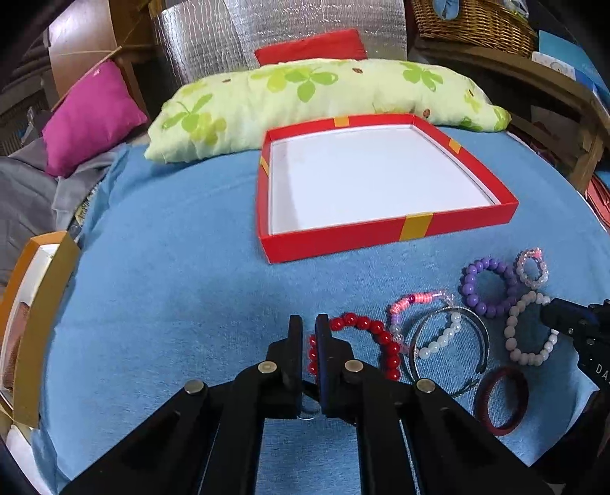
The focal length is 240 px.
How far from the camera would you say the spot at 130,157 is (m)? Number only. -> 0.420
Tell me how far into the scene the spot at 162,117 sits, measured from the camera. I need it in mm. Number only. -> 331
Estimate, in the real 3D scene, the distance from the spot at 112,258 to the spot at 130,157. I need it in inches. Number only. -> 13.6
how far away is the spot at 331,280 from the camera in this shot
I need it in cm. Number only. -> 17.8
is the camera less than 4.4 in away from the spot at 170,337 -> No.
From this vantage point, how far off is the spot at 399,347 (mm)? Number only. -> 132
